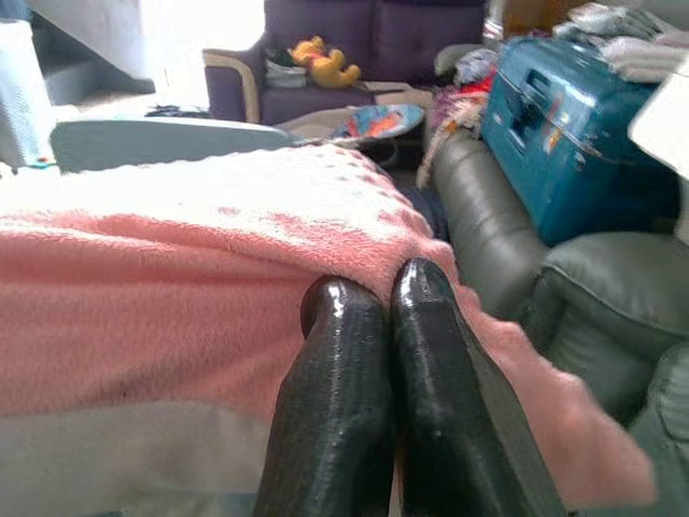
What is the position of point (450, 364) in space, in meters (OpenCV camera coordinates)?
(0.015, 0.015, 0.062)

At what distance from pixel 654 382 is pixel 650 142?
28.0 centimetres

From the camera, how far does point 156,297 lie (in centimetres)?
10.5

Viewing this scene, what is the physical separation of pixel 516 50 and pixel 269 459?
3.767 ft

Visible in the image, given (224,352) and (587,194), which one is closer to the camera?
(224,352)

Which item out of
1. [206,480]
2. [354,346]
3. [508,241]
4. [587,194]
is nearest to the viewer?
[354,346]

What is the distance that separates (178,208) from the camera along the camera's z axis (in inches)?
4.66

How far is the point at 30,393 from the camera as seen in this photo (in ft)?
0.352

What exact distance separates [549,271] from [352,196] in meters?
0.584

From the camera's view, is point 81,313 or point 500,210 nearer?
point 81,313

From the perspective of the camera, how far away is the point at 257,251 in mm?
98

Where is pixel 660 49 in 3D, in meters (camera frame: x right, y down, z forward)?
(0.479, -0.310, 0.663)

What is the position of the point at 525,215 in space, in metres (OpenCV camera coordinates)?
(0.361, -0.076, 0.867)

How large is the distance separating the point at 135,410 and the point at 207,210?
0.173ft

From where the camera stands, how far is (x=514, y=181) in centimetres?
92.3

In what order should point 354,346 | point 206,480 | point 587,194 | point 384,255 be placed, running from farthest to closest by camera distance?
point 587,194 > point 206,480 > point 384,255 > point 354,346

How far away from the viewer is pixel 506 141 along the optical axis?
993 mm

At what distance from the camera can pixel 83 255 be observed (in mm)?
105

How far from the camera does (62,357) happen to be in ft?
0.347

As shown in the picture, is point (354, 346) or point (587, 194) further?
point (587, 194)

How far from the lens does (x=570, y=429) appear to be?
4.47 inches

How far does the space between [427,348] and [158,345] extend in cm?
6.9

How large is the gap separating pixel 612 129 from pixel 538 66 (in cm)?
31.9
